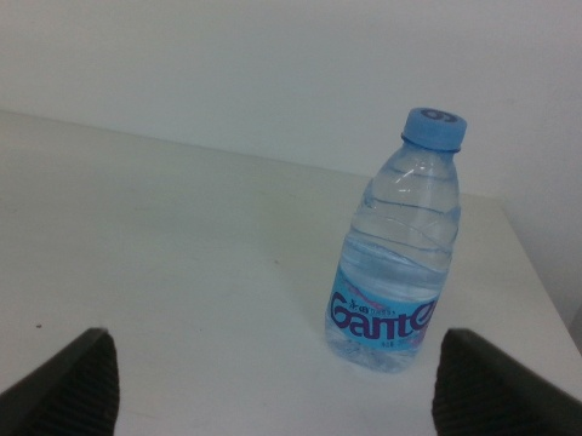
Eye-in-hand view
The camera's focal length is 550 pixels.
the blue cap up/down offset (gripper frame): 13mm up.
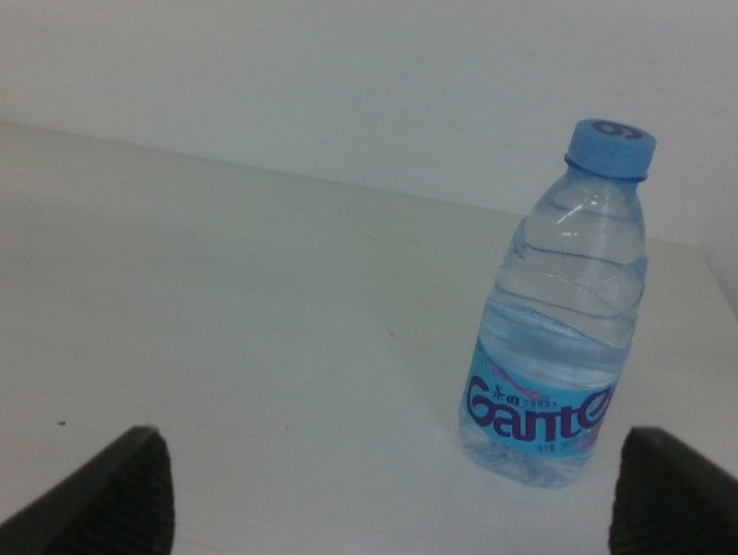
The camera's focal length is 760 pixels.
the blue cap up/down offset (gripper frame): 15mm up.
